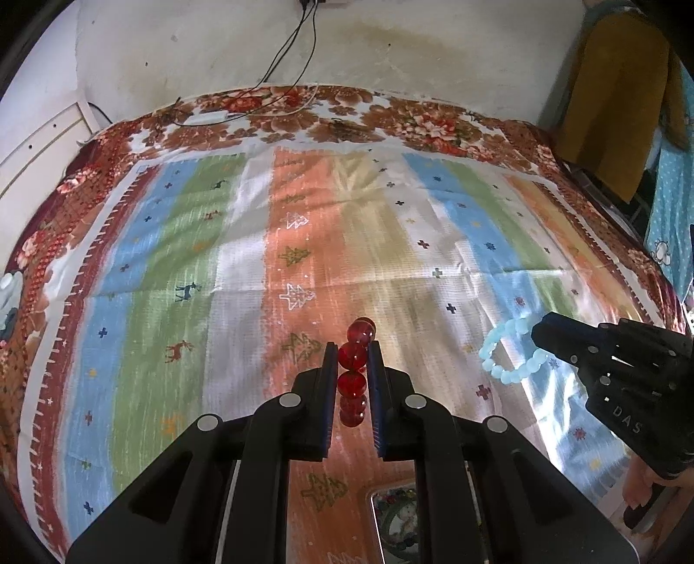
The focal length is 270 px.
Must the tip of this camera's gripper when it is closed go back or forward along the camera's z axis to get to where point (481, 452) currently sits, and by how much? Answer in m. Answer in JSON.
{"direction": "back", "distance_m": 0.072}

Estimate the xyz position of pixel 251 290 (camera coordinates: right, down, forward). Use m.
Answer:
(-0.123, 0.005, 0.310)

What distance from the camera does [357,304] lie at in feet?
1.044

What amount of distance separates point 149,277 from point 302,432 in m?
0.352

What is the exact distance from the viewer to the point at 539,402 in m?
0.252

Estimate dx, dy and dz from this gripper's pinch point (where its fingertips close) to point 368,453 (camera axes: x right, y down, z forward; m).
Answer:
(0.016, 0.121, 0.083)

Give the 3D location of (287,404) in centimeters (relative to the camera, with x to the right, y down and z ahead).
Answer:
(-2.0, 3.6, 7.6)

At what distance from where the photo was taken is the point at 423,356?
0.286 metres

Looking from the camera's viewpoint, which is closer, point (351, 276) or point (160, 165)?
point (351, 276)

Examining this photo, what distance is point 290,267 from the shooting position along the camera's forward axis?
0.342 metres

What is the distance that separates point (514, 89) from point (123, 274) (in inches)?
57.22

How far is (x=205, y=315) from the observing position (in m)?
0.277

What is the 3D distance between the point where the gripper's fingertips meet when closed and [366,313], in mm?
181

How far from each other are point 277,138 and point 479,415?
70.6cm

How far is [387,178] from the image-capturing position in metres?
0.516

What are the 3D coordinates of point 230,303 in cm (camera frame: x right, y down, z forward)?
(-14.4, 2.0, 29.4)

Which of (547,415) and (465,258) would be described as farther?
(465,258)

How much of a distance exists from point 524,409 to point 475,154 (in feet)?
2.545

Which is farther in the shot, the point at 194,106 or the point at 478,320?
the point at 194,106

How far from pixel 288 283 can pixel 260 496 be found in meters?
0.293

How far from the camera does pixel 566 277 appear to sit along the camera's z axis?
16.75 inches

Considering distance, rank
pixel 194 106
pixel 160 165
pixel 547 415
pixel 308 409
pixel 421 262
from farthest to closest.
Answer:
pixel 194 106 > pixel 160 165 > pixel 421 262 > pixel 547 415 > pixel 308 409

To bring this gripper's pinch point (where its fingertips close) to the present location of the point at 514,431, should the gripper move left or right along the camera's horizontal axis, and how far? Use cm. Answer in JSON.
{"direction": "right", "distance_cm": 4.8}

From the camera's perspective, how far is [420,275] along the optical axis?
1.166 ft

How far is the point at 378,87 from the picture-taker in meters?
0.783

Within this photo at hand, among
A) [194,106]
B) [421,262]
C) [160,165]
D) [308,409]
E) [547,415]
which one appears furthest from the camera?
[194,106]

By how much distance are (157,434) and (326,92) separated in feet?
3.215
